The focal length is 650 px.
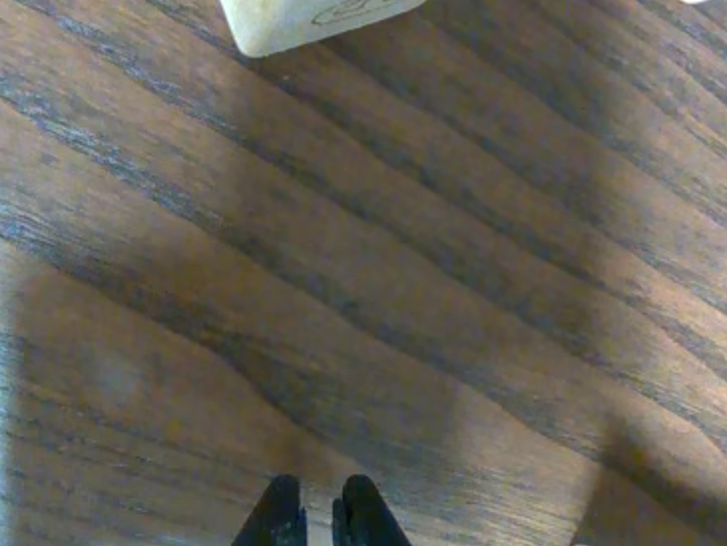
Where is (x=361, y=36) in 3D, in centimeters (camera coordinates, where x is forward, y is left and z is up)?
(9.8, 0.1, 3.5)

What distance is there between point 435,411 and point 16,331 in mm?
65

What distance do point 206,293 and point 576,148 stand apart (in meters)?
0.066

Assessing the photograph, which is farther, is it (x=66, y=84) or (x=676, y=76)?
(x=676, y=76)

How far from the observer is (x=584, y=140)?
0.366 ft

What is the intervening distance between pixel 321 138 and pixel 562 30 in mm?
45

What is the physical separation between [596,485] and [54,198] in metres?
0.102

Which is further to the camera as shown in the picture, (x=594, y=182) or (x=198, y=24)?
(x=594, y=182)

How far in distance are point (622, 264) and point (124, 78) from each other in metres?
0.087

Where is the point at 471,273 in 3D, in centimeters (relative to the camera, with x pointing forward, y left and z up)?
(10.7, -1.7, 0.0)

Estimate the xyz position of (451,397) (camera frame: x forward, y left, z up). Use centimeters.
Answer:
(10.8, -1.4, -2.1)

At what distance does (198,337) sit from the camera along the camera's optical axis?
0.094 m

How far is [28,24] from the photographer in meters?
0.084

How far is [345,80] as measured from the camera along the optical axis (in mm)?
98

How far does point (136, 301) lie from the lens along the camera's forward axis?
9.1 centimetres

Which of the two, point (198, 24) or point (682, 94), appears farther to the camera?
point (682, 94)

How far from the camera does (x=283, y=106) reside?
0.313 feet

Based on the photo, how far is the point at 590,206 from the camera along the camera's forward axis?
0.113 m

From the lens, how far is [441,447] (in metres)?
0.108

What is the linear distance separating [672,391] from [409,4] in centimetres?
8.3

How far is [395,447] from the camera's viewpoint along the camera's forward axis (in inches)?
4.16
